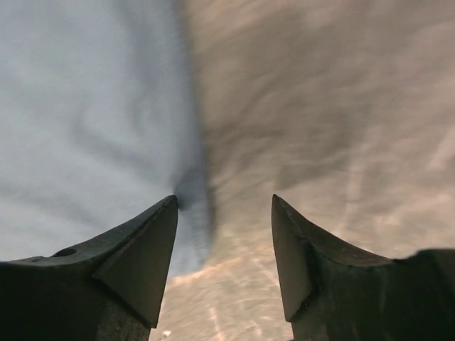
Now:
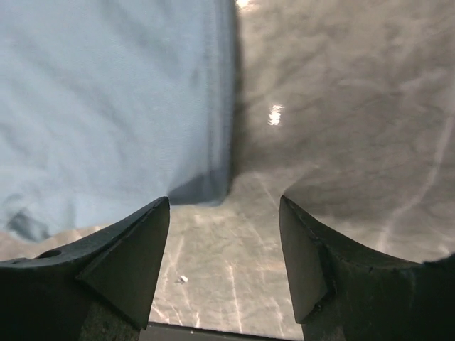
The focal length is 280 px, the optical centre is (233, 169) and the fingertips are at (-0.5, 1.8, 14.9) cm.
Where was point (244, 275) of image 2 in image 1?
[225, 310]
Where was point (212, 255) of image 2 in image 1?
[193, 304]
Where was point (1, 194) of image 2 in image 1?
out of view
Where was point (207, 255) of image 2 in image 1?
[188, 306]
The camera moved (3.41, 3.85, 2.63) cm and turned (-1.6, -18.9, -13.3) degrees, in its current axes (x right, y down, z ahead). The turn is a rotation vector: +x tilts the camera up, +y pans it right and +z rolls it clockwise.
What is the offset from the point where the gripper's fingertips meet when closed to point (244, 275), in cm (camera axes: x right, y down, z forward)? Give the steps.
Same point in image 1: (225, 310)
Lens distortion: small
Corrected for the turn = (225, 310) rotated by (1.6, 18.9, 13.3) degrees = (286, 309)
Shift in x = 286 - 244 = 42 px
Pixels from centre = 286 - 233 = 53 px
Depth = (focal length * move right - pixels from centre * move ahead) / shift = (280 * 3.41 - 53 * 2.63) / 42 = (954.8 - 139.39) / 42 = 815.41 / 42 = 19.4 cm
Right of the camera = (x - centre x) * depth / focal length = (244 - 233) * 19.4 / 280 = 0.8 cm
Down from the camera = (y - centre y) * depth / focal length = (275 - 169) * 19.4 / 280 = 7.3 cm
Offset = (right, down, depth) - fingertips = (0.8, 7.3, 19.4) - (-0.5, 1.8, 14.9) = (1.3, 5.5, 4.5) cm
Would closing now pinch that exact spot? no
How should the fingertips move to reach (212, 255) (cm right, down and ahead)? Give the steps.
Same point in image 1: (193, 304)
Lens distortion: small
Corrected for the turn = (193, 304) rotated by (1.6, 18.9, 13.3) degrees = (257, 291)
Shift in x = 257 - 212 = 45 px
Pixels from centre = 257 - 233 = 24 px
Depth = (focal length * move right - pixels from centre * move ahead) / shift = (280 * 3.41 - 24 * 2.63) / 45 = (954.8 - 63.12) / 45 = 891.68 / 45 = 19.8 cm
Right of the camera = (x - centre x) * depth / focal length = (212 - 233) * 19.8 / 280 = -1.5 cm
Down from the camera = (y - centre y) * depth / focal length = (255 - 169) * 19.8 / 280 = 6.1 cm
Offset = (right, down, depth) - fingertips = (-1.5, 6.1, 19.8) - (-0.5, 1.8, 14.9) = (-1.0, 4.3, 4.9) cm
Would closing now pinch that exact spot? no
